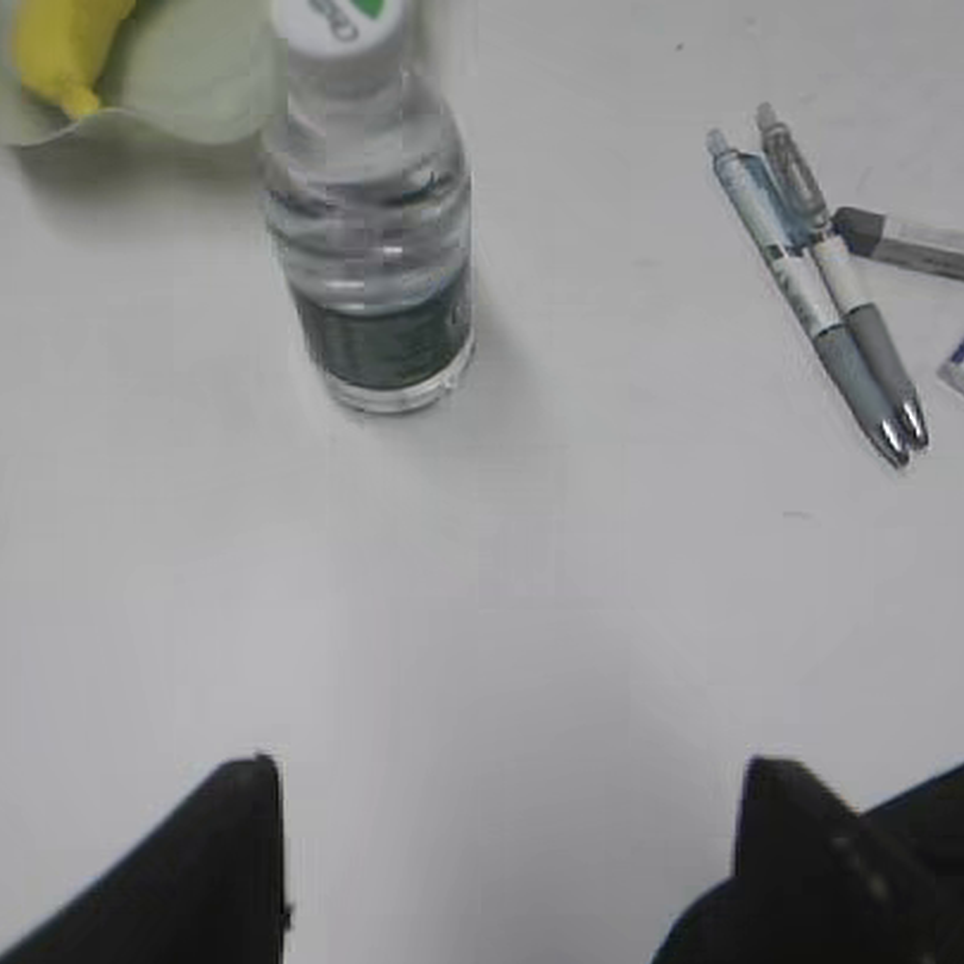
If they were matching objects, which would take up fewer pixels in this wrist-camera shot, the bottle at 365,167 or the curved yellow banana?
The curved yellow banana
If a scanner moves across this frame right to left, which of the curved yellow banana or the bottle at 365,167 gets scanned earlier?
The bottle
In the picture, is moving to the curved yellow banana from the centre a move away from or towards the right edge?
Away from
